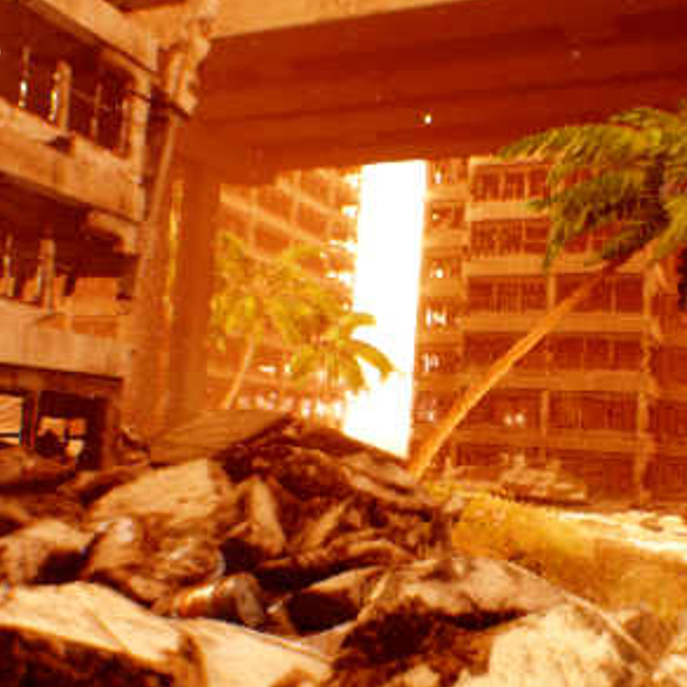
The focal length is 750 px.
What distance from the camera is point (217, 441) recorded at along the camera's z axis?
58.6 ft

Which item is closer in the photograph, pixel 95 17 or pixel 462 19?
pixel 95 17

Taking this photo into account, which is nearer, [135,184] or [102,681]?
[102,681]

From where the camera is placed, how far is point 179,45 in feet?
57.8

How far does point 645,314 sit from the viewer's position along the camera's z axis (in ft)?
116

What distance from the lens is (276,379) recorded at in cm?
6058

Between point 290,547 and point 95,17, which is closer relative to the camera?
point 290,547

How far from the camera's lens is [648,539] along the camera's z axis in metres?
25.5

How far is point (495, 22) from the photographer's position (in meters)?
24.1

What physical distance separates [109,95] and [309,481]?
983 centimetres

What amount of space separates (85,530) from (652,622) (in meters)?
6.74

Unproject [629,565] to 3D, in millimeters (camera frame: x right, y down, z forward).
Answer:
(9102, 7107, 22169)

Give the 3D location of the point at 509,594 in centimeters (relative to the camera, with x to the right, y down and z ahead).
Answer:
(101, 152, 431)

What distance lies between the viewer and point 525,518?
77.8 ft

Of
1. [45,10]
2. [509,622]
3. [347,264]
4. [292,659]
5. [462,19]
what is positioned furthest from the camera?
[347,264]

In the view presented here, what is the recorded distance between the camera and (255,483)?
35.6 feet

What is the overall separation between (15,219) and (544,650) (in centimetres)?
1576

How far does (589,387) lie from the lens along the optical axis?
36.2m

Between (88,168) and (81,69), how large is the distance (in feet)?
10.1

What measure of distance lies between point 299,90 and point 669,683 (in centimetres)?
3038

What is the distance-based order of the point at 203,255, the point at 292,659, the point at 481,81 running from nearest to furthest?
1. the point at 292,659
2. the point at 481,81
3. the point at 203,255

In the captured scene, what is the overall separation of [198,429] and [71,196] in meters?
6.58

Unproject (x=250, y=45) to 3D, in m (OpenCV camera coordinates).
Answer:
(-2.83, -10.08, 28.10)
